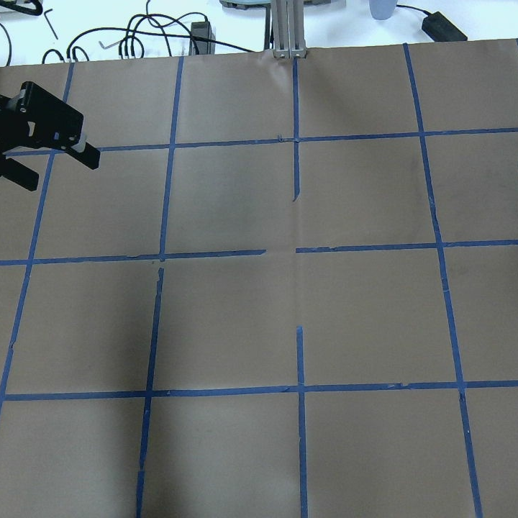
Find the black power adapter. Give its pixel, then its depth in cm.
(203, 29), 121.9 cm
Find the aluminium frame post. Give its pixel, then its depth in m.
(288, 16), 0.968 m
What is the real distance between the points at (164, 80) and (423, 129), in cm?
54.6
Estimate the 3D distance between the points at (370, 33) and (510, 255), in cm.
65.0
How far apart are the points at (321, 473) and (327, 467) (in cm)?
1.2
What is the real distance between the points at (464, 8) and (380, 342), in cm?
88.7
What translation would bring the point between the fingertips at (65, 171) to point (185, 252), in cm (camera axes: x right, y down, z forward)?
5.8, 8.3, 35.7
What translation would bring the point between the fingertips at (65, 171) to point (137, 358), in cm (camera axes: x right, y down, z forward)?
-0.5, 25.7, 27.9
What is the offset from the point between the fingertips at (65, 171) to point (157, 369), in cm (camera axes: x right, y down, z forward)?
3.0, 27.2, 26.7
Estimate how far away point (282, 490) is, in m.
0.722
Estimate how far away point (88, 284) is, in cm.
87.9
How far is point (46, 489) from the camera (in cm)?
74.5
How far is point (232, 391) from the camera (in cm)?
79.2
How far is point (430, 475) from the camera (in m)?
0.724
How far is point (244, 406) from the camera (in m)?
0.777
